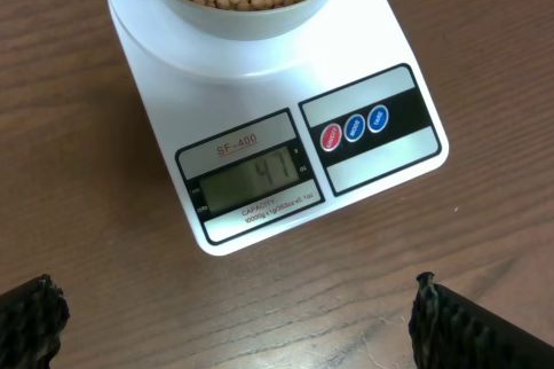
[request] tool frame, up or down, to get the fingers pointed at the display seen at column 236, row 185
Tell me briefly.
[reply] You'd move down.
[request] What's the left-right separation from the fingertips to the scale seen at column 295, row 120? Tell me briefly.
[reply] I'd say 3.1 centimetres right.
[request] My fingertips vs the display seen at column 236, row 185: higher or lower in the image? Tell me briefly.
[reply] The fingertips are lower in the image.
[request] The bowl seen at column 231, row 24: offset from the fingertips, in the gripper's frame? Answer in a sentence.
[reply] It's 0.4 centimetres left, 5.9 centimetres up and 11.2 centimetres forward in the gripper's frame.
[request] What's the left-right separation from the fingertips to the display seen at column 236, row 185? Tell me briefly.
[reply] I'd say 0.2 centimetres left.
